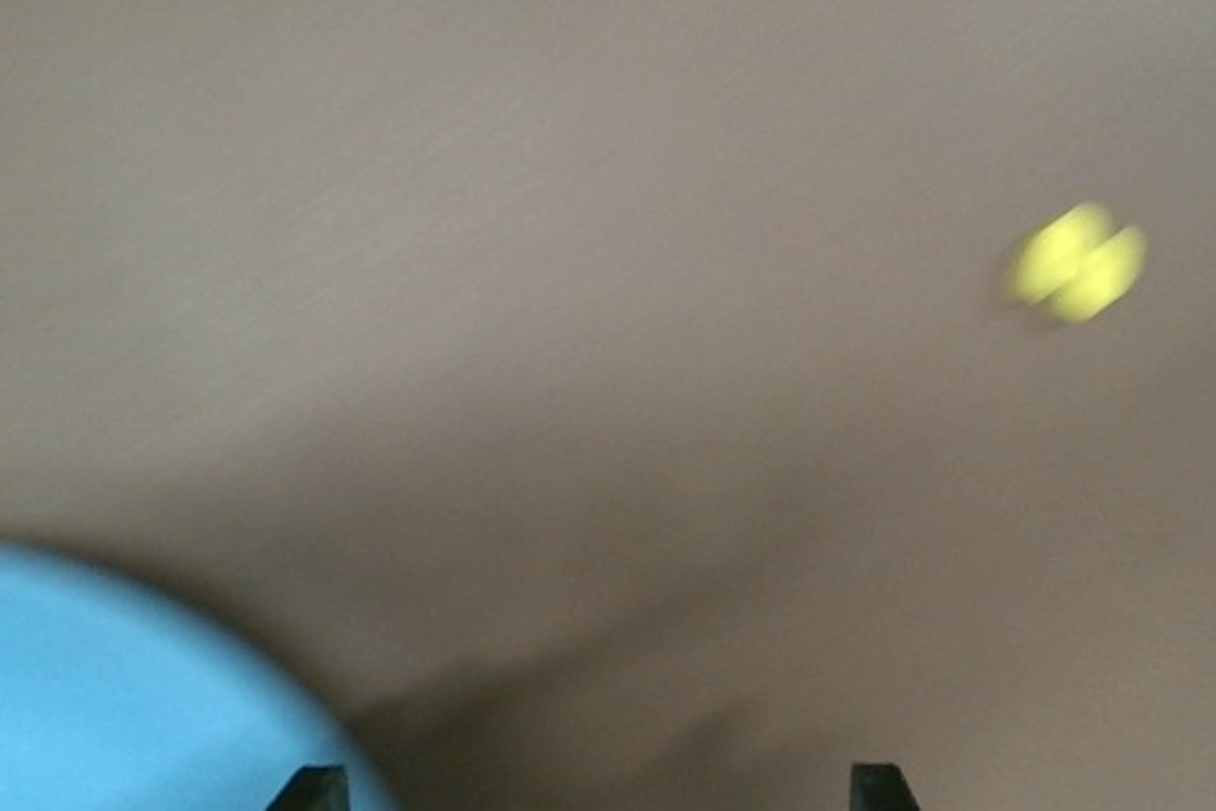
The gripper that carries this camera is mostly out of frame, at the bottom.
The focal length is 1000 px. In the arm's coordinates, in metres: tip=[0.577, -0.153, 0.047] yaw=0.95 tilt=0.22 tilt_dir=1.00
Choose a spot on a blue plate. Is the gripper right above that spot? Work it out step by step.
Blue plate: at (60, 743)
Going straight down, the gripper lands at: (561, 688)
Error right in the image ≈ -0.097 m
Error up in the image ≈ 0.000 m
Image right, in the arm's axes = (cos(yaw), sin(yaw)) = (cos(0.95), sin(0.95)) = (0.582, 0.813)
Image up, in the arm's axes = (-sin(yaw), cos(yaw)) = (-0.813, 0.582)
Move = error right × image right + error up × image up = -0.097 × (0.582, 0.813) + 0.000 × (-0.813, 0.582) = (-0.056, -0.079) m
Target = tip + move = (0.577, -0.153) + (-0.056, -0.079) = (0.521, -0.232) m
Length of the move = √((-0.056)² + (-0.079)²) = 0.097 m
Lined up (within 0.02 m)? 0.097 ≥ 0.02, so no
